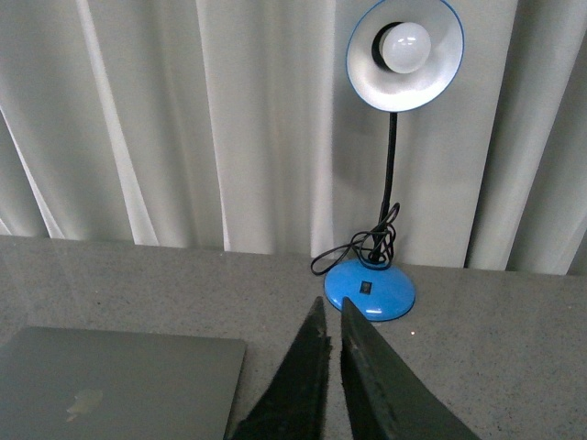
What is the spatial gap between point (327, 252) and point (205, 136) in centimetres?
28.3

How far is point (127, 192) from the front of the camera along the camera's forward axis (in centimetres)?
63.1

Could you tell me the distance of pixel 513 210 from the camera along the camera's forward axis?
56.5 cm

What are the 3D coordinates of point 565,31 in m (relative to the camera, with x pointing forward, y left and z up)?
(0.440, -0.330, 0.235)

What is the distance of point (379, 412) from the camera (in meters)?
0.069

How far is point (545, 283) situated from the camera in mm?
595

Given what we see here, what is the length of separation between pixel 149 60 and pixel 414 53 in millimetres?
375

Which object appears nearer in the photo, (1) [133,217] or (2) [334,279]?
(2) [334,279]

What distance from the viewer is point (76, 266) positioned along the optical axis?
2.076 feet

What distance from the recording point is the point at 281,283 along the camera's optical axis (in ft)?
1.949

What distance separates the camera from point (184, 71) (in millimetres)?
551

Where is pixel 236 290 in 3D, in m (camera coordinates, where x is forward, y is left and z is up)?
(0.579, 0.091, -0.104)

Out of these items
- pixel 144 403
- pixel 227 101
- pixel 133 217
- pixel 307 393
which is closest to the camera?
pixel 307 393

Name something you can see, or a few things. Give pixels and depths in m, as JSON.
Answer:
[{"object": "laptop", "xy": [120, 379], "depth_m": 0.423}]

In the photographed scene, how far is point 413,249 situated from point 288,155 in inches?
10.55

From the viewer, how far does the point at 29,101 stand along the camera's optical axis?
0.571m

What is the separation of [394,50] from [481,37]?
0.545 ft

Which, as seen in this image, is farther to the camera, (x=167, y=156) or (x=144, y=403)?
(x=167, y=156)
